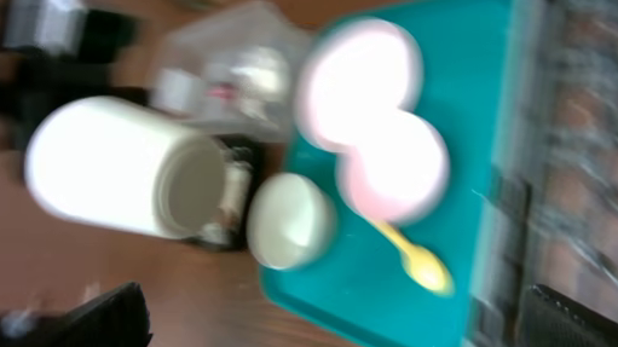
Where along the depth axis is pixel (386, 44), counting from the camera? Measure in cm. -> 50.7 centimetres
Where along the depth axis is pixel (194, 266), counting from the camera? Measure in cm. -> 69.5 centimetres
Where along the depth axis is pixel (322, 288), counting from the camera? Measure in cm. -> 49.4 centimetres
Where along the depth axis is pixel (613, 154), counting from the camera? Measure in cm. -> 30.8 centimetres
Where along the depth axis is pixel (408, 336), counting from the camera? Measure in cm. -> 40.2 centimetres
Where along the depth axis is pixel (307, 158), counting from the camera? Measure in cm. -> 56.6 centimetres
